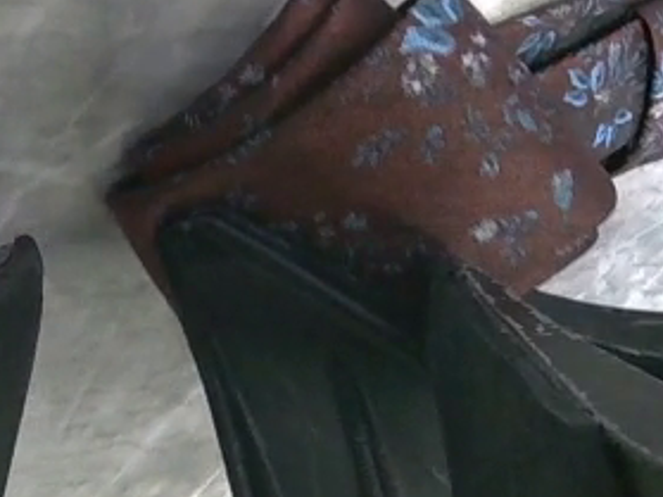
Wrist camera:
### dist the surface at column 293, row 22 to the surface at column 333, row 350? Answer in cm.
It's about 5.4 centimeters.

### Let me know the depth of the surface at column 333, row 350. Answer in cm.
Depth: 15.4 centimeters.

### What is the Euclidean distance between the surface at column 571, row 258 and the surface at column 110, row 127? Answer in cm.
Roughly 8.1 centimeters.

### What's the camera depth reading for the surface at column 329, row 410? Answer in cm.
Roughly 15.7 centimeters.

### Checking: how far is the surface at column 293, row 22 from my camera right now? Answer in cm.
Somewhere near 14.9 centimeters.

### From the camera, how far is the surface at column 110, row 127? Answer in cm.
Approximately 15.9 centimeters.

